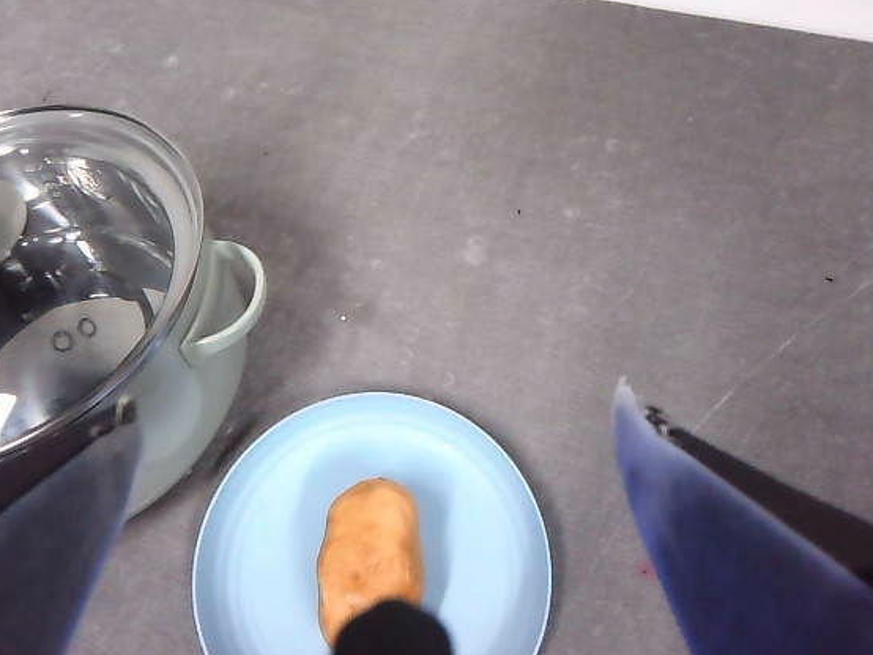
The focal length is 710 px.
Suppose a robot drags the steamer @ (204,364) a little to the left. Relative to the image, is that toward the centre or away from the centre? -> away from the centre
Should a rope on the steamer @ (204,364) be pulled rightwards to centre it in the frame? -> yes
